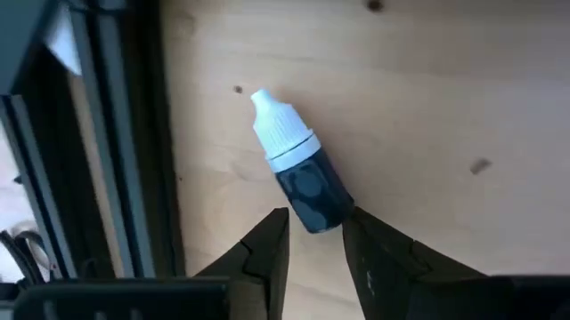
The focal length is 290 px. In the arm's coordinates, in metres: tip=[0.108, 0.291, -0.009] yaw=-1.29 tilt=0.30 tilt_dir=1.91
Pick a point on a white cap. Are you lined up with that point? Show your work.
White cap: at (281, 130)
Spot straight below the gripper: (314, 213)
Error right in the image ≈ -0.008 m
Error up in the image ≈ 0.036 m
Image right, in the arm's axes = (cos(yaw), sin(yaw)) = (cos(-1.29), sin(-1.29)) = (0.277, -0.961)
Image up, in the arm's axes = (-sin(yaw), cos(yaw)) = (0.961, 0.277)
Move = error right * image right + error up * image up = -0.008 * (0.277, -0.961) + 0.036 * (0.961, 0.277) = (0.032, 0.018) m
New position = tip + move = (0.108, 0.291) + (0.032, 0.018) = (0.140, 0.309) m
Length of the move = sqrt(0.032^2 + 0.018^2) = 0.037 m
Lined up (within 0.02 m)? 0.037 >= 0.02, so no
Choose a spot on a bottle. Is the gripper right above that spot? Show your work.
Bottle: at (319, 198)
Spot straight below the gripper: (314, 213)
Error right in the image ≈ 0.004 m
Error up in the image ≈ 0.014 m
Image right, in the arm's axes = (cos(yaw), sin(yaw)) = (cos(-1.29), sin(-1.29)) = (0.277, -0.961)
Image up, in the arm's axes = (-sin(yaw), cos(yaw)) = (0.961, 0.277)
Move = error right * image right + error up * image up = 0.004 * (0.277, -0.961) + 0.014 * (0.961, 0.277) = (0.015, 0.000) m
New position = tip + move = (0.108, 0.291) + (0.015, 0.000) = (0.123, 0.291) m
Length of the move = sqrt(0.015^2 + 0.000^2) = 0.015 m
Lined up (within 0.02 m)? 0.015 < 0.02, so yes
